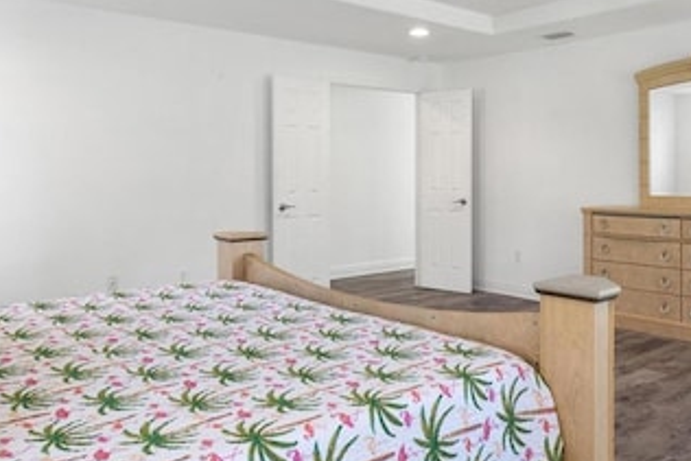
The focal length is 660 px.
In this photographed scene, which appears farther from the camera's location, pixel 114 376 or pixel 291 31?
pixel 291 31

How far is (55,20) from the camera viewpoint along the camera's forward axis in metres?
4.78

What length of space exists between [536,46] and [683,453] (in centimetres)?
406

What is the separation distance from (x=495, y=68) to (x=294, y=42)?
6.63ft

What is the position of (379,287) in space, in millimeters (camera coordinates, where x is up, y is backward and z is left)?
(-572, -7006, -385)

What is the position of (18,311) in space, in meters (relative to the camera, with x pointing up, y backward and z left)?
(-0.31, -2.92, 1.31)

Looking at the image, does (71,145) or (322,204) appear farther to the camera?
(322,204)

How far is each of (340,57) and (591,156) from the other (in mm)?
2517

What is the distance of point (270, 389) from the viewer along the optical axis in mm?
1825

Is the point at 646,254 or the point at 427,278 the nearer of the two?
the point at 646,254

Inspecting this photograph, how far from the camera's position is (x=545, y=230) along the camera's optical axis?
6107 mm

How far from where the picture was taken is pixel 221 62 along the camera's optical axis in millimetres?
5545

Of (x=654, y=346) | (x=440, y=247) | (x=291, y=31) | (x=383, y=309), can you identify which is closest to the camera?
(x=383, y=309)

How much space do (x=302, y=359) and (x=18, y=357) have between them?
0.90m

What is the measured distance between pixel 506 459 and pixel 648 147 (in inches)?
158

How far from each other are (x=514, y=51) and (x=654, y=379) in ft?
11.4

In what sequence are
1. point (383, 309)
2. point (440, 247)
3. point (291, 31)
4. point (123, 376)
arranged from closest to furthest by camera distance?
point (123, 376), point (383, 309), point (291, 31), point (440, 247)

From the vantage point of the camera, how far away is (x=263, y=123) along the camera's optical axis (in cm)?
584

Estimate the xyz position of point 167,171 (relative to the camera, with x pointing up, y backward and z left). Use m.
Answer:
(0.48, -5.36, 1.37)

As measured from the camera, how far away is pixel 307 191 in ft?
19.8

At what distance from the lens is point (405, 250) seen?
8416 millimetres

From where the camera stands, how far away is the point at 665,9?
446 centimetres

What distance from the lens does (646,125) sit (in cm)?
506
